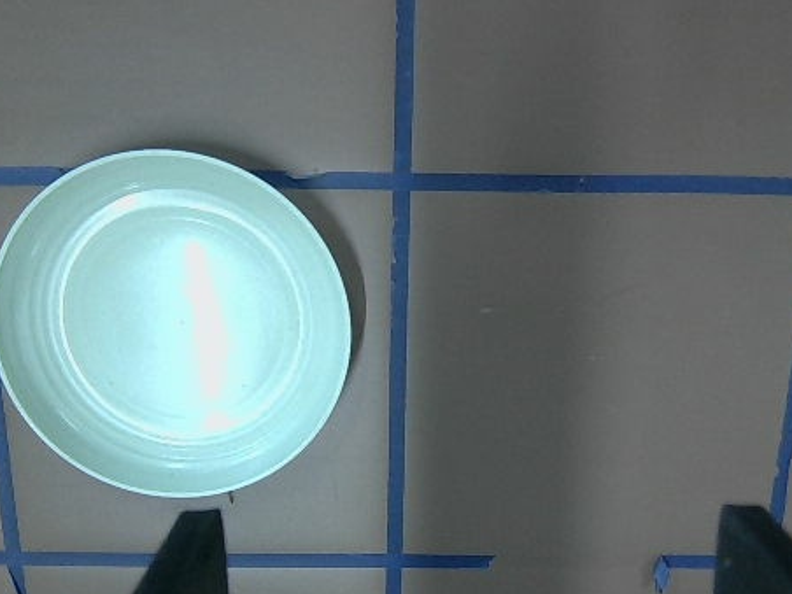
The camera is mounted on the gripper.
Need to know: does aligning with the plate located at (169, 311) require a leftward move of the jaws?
yes

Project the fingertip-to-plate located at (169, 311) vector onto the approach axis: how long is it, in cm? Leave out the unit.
30.9

